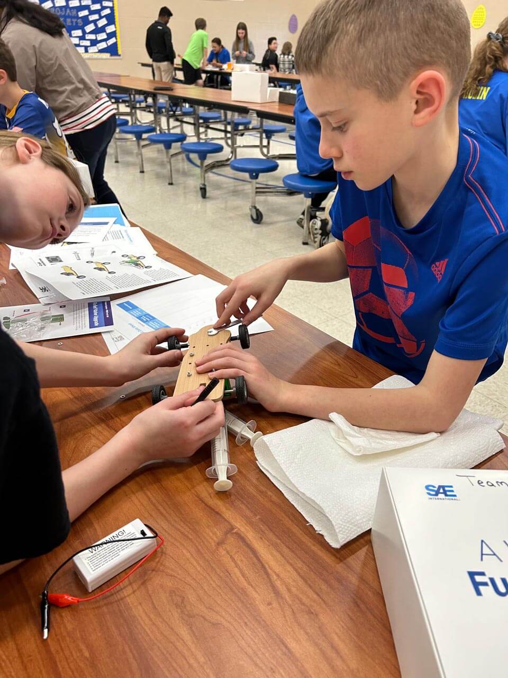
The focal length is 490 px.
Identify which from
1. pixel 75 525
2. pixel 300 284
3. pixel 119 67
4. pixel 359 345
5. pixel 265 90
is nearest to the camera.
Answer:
pixel 75 525

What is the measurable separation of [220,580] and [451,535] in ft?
0.82

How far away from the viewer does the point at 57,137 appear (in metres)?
1.90

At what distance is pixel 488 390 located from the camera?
2031 millimetres

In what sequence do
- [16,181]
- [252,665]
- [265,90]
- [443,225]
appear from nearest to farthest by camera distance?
[252,665]
[443,225]
[16,181]
[265,90]

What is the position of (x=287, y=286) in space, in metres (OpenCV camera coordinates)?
(0.20, -0.31, 2.83)

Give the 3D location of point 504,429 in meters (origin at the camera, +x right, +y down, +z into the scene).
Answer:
(0.93, 0.34, 1.81)

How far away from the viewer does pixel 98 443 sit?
0.73m

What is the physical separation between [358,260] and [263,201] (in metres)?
3.56

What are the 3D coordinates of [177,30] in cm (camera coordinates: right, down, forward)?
(-152, -612, 968)

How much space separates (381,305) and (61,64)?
210 cm

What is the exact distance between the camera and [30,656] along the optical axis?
1.53ft

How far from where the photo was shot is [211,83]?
28.2 feet

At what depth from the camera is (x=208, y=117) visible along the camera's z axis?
5.86 meters

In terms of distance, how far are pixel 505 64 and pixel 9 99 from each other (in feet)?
6.22

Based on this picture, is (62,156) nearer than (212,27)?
Yes

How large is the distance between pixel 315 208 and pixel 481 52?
5.55ft

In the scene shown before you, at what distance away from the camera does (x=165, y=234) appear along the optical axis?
11.7ft

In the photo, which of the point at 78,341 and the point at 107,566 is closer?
the point at 107,566

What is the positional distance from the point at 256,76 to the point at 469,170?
382cm

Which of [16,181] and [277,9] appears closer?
[16,181]

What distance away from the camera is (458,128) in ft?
2.59

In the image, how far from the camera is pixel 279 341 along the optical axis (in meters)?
1.00
